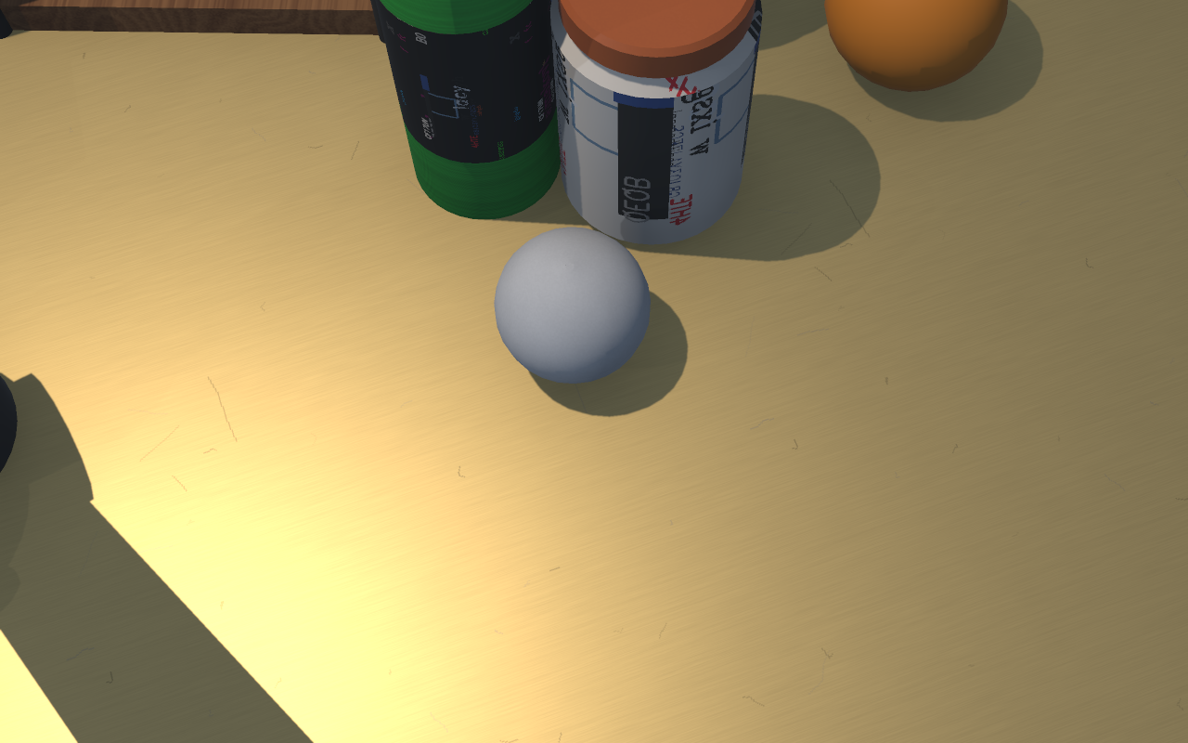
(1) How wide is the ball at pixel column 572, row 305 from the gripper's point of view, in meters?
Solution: 0.055 m
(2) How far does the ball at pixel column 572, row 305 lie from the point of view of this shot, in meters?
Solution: 0.507 m
